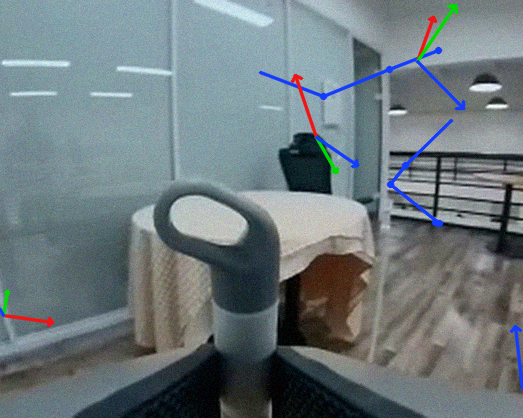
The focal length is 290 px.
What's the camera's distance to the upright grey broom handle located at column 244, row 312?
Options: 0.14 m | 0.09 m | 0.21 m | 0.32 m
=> 0.09 m
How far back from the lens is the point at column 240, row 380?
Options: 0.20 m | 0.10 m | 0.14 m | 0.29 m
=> 0.10 m
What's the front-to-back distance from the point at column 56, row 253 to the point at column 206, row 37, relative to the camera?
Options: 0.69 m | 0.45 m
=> 0.45 m
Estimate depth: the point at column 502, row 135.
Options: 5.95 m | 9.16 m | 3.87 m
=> 3.87 m
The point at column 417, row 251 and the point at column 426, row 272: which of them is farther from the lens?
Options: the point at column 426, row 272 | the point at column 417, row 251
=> the point at column 417, row 251
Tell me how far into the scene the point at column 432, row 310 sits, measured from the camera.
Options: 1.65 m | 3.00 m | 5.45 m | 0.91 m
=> 1.65 m
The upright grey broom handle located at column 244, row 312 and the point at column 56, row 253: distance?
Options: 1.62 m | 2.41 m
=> 1.62 m
